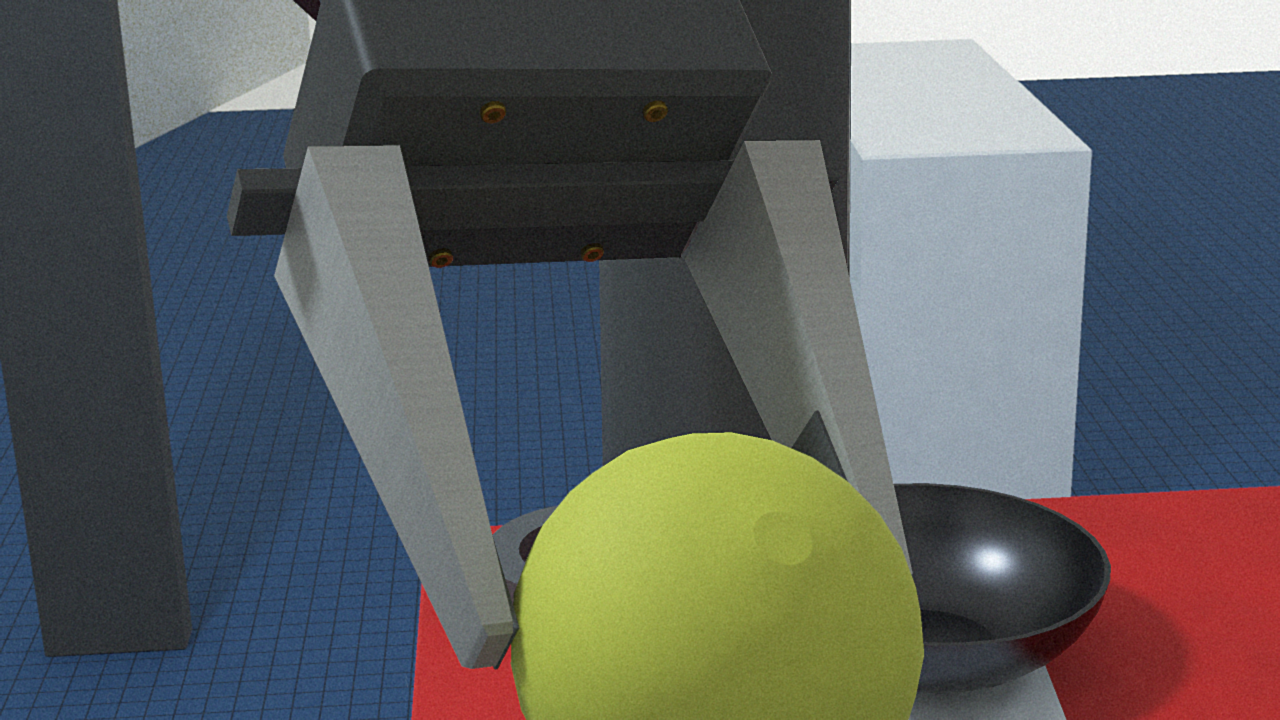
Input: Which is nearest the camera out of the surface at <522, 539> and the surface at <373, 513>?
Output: The surface at <522, 539>.
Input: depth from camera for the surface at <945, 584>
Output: 107.8 cm.
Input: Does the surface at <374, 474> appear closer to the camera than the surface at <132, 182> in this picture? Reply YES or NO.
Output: YES.
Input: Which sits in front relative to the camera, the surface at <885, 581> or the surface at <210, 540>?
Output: The surface at <885, 581>.
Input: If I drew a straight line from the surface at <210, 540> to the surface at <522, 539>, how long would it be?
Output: 196.2 cm.
